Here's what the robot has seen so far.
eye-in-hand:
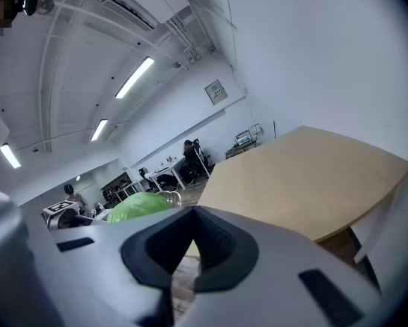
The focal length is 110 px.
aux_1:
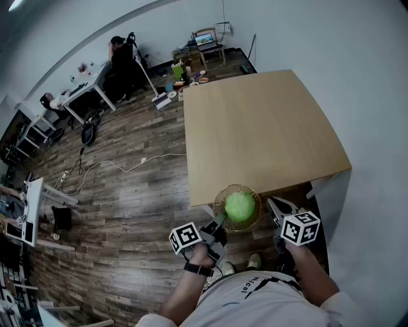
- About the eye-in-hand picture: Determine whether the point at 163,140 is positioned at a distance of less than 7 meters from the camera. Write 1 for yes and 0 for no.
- 1
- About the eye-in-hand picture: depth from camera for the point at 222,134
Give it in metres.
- 3.13 meters
